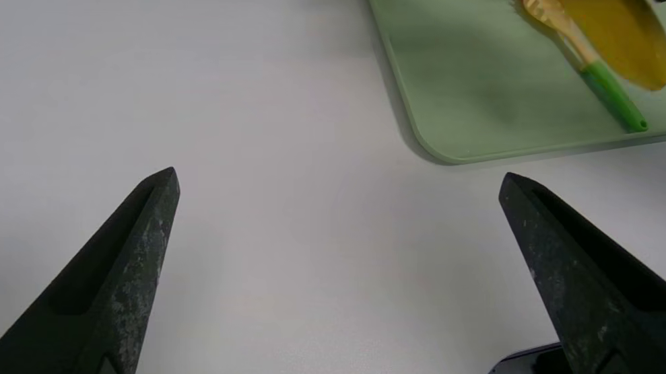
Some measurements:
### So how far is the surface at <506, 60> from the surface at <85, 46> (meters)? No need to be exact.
Somewhere around 0.37 m.

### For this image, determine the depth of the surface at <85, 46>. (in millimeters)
Roughly 335 mm.

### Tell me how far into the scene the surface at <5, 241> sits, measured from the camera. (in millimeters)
Roughly 266 mm.

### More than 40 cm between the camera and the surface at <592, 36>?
No.

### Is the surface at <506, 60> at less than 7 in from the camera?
No.

